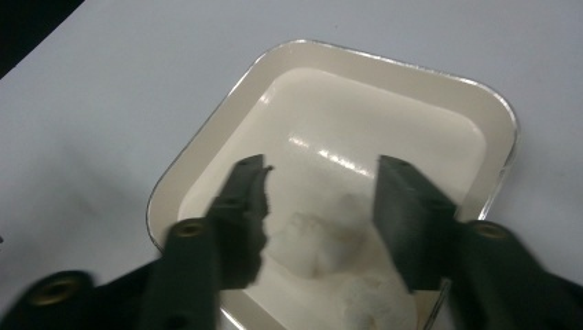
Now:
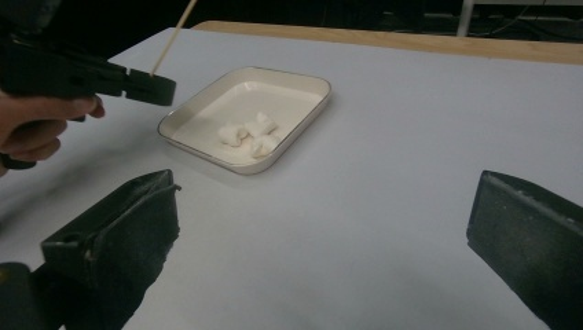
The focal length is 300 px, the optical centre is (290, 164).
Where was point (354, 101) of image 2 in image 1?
[570, 139]
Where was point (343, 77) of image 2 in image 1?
[514, 54]
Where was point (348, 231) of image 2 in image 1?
out of view
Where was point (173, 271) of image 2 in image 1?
out of view
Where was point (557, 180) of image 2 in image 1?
out of view
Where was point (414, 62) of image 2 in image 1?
out of view
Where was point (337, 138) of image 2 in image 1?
hidden
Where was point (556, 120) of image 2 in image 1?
out of view
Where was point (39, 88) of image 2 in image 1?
out of view
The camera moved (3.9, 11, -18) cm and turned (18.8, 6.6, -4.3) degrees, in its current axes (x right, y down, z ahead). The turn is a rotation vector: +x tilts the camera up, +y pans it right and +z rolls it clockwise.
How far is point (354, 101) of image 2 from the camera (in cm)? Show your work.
In image 1: (570, 139)
Lens distortion: small
Corrected for the turn = (570, 139) rotated by (-18.8, -6.6, 4.3) degrees = (517, 256)
Disparity in x = 517 - 354 = 163 px
Pixels from centre = 517 - 290 = 227 px
Depth = (focal length * move right - pixels from centre * move ahead) / disparity = (300 * 3.9 - 227 * (-18)) / 163 = (1170 - (-4086)) / 163 = 5256 / 163 = 32.2 cm
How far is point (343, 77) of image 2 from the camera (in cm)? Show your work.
In image 1: (514, 54)
Lens distortion: small
Corrected for the turn = (514, 54) rotated by (-18.8, -6.6, 4.3) degrees = (458, 174)
Disparity in x = 458 - 343 = 115 px
Pixels from centre = 458 - 290 = 168 px
Depth = (focal length * move right - pixels from centre * move ahead) / disparity = (300 * 3.9 - 168 * (-18)) / 115 = (1170 - (-3024)) / 115 = 4194 / 115 = 36.5 cm
